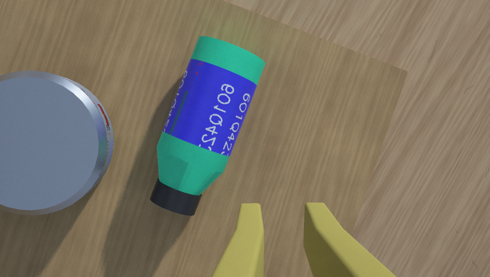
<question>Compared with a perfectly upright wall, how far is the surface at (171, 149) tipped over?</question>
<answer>about 53 deg</answer>
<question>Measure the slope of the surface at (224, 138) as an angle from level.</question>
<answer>about 38 deg</answer>
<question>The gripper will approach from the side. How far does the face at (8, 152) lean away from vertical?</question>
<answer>about 90 deg</answer>
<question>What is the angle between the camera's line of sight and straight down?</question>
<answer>about 8 deg</answer>
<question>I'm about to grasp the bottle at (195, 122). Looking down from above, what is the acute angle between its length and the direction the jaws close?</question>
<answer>about 68 deg</answer>
